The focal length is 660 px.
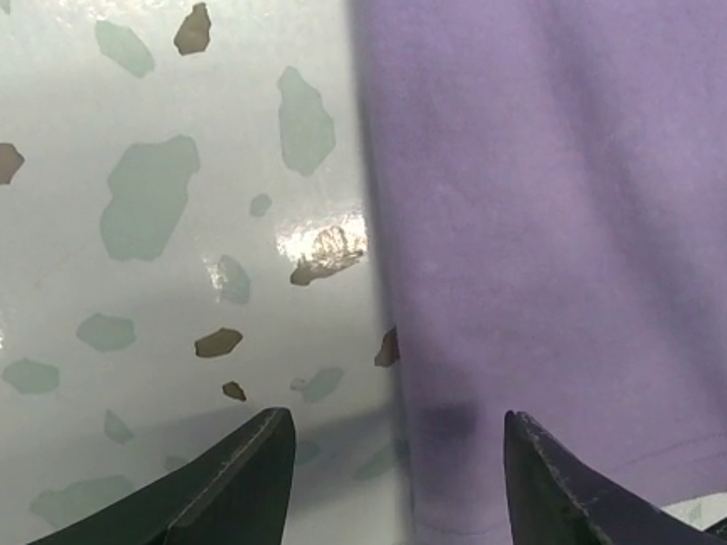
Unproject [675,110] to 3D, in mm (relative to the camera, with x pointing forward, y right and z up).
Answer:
(173, 85, 44)

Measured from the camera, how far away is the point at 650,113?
0.170 metres

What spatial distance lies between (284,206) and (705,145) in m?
0.120

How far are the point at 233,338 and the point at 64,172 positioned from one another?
47 millimetres

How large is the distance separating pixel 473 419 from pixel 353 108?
83 millimetres

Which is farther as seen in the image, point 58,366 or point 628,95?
point 628,95

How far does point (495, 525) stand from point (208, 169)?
0.118 m

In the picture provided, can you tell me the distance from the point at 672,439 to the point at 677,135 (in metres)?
0.092

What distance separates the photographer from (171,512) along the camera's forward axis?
8.8cm

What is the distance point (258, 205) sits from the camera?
147 millimetres

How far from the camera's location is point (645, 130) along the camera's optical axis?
17.1 cm

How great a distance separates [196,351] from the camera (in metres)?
0.148

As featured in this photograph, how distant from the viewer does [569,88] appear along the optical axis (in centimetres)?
16.3

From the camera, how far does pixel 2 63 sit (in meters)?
0.126

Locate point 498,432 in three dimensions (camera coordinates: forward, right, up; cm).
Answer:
(17.1, 3.6, -4.3)

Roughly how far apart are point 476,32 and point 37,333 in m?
0.114

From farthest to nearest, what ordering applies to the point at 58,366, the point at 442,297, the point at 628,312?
the point at 628,312 → the point at 442,297 → the point at 58,366

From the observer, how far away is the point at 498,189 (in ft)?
0.530

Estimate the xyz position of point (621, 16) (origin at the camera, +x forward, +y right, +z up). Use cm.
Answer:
(16.2, 6.5, 6.4)

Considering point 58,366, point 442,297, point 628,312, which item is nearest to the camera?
point 58,366

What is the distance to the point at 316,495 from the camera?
167mm

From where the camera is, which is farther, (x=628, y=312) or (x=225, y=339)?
(x=628, y=312)

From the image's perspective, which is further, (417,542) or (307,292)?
(417,542)
